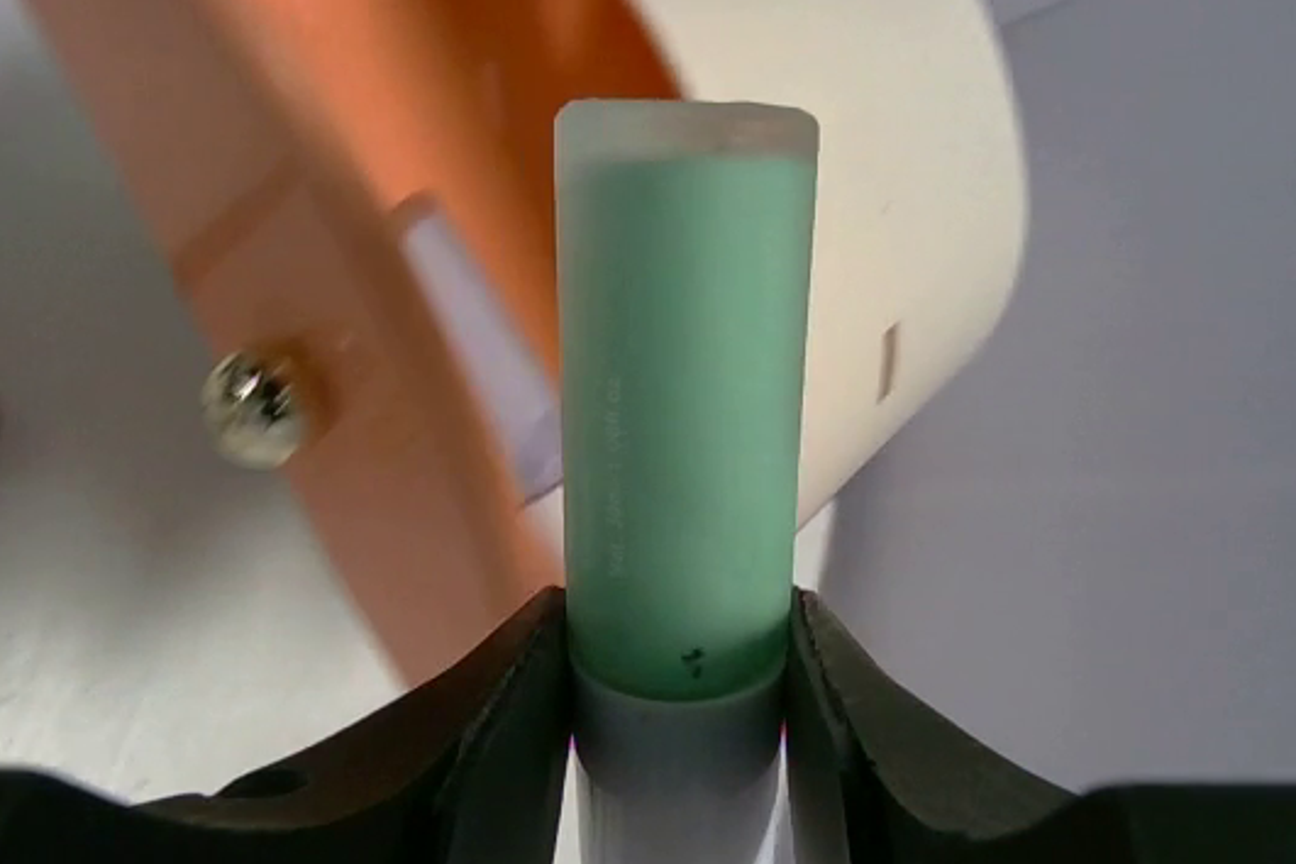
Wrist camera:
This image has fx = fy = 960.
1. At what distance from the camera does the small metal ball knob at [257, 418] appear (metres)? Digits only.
0.174
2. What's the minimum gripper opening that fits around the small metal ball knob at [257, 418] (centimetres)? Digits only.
1.7
